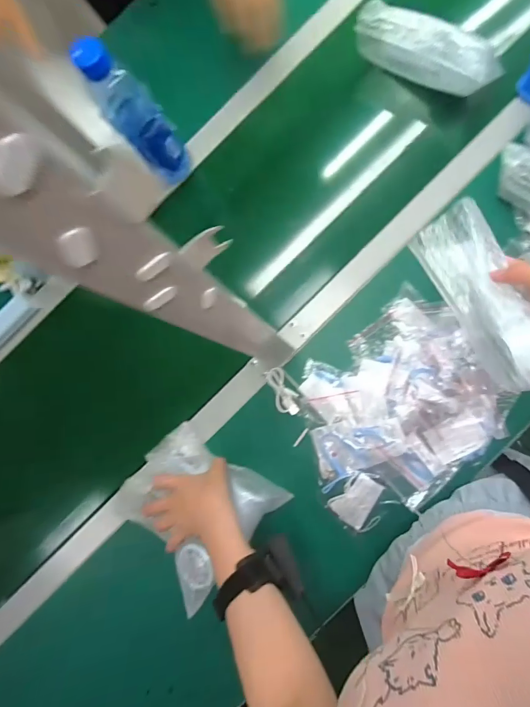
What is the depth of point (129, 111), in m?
0.479
